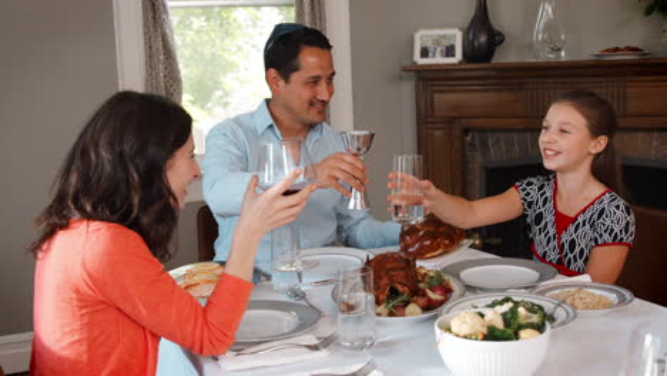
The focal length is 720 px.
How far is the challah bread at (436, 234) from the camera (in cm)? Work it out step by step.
Opposite edges: (402, 252), (460, 229)
Physical span across the line of sight ≈ 16.6 cm
Span in pixels = sqrt((460 - 402)^2 + (252 - 229)^2) = 62 px
Depth = focal length * physical span / span in pixels = 720 * 16.6 / 62 = 192.8 cm
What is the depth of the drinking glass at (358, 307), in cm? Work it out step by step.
Opposite edges: (355, 268), (356, 350)
Physical span across the line of sight ≈ 14.8 cm
Span in pixels = sqrt((356 - 355)^2 + (350 - 268)^2) = 82 px
Depth = focal length * physical span / span in pixels = 720 * 14.8 / 82 = 130.0 cm
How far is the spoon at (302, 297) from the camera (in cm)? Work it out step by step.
Opposite edges: (286, 291), (323, 312)
Physical span across the line of sight ≈ 9.8 cm
Span in pixels = sqrt((323 - 286)^2 + (312 - 291)^2) = 43 px
Depth = focal length * physical span / span in pixels = 720 * 9.8 / 43 = 164.1 cm
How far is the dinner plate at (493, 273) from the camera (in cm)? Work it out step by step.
Opposite edges: (443, 270), (557, 270)
Physical span across the line of sight ≈ 27.7 cm
Span in pixels = 557 - 443 = 114 px
Depth = focal length * physical span / span in pixels = 720 * 27.7 / 114 = 174.9 cm
